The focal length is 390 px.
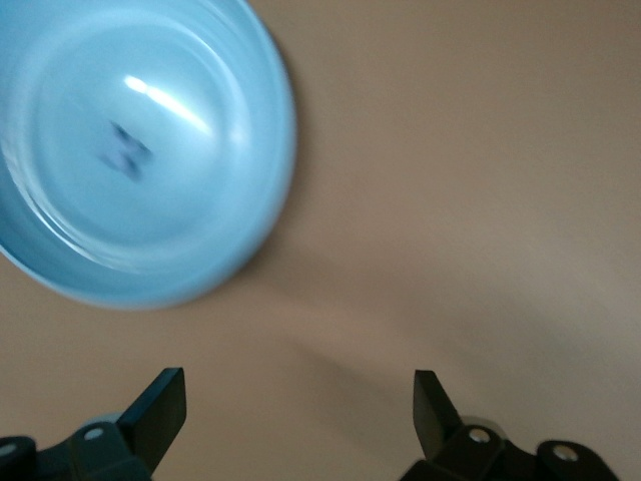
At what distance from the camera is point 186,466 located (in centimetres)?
26.2

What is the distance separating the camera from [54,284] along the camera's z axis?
0.223m

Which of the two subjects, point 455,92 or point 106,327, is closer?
point 455,92

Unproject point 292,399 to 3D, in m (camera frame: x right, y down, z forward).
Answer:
(-0.020, 0.100, 0.252)

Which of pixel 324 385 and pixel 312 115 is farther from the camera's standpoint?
pixel 324 385

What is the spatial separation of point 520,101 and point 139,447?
0.801ft

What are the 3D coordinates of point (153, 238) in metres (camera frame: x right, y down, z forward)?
(-0.103, -0.004, 0.235)

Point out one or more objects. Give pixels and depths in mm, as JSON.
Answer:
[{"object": "small dark letter", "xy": [125, 150], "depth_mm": 230}, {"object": "blue plate", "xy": [230, 150], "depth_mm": 226}]

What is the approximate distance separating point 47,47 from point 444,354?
0.980 feet

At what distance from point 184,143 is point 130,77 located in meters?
0.050

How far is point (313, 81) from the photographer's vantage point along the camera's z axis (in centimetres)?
22.5

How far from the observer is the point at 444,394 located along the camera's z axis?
0.128 meters

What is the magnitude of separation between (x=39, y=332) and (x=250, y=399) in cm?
14.7

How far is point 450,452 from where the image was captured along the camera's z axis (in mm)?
97

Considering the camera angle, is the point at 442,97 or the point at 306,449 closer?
the point at 442,97

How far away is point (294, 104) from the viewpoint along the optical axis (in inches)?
8.92

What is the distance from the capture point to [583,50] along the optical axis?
0.708 feet

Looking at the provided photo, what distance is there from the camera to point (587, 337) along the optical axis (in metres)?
0.237
